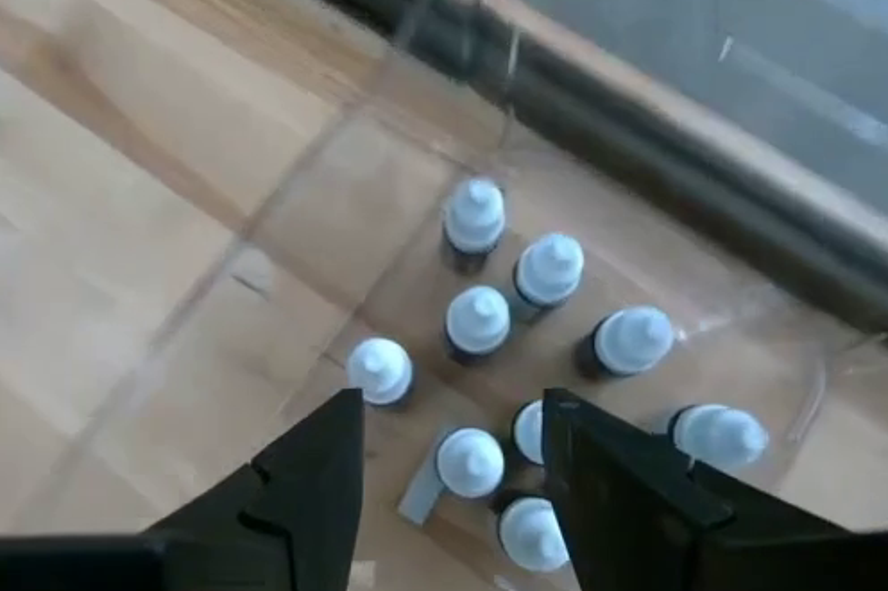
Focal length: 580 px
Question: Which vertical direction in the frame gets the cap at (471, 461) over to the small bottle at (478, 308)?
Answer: up

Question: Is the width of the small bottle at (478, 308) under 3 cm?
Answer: Yes.

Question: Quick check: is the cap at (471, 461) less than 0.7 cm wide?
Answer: No.

